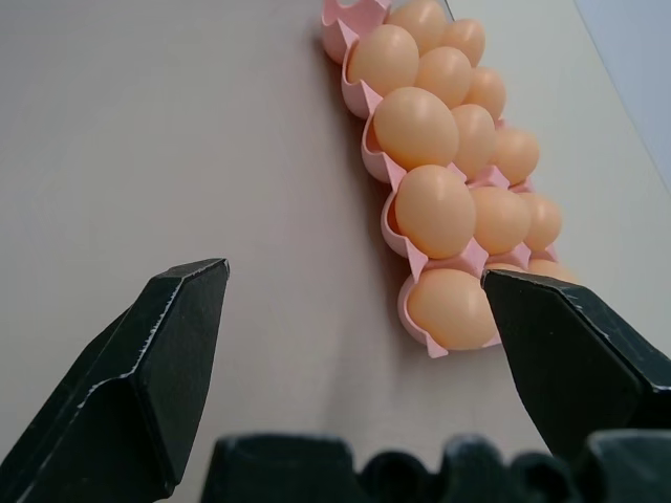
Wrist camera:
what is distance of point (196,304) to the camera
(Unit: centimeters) 7.9 centimeters.
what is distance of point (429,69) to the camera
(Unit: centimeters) 25.0 centimeters.
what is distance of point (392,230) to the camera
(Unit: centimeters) 21.1 centimeters.
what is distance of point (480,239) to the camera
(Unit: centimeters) 22.7 centimeters.
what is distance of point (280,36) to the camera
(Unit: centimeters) 24.8 centimeters.
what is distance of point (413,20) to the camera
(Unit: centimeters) 26.4 centimeters.
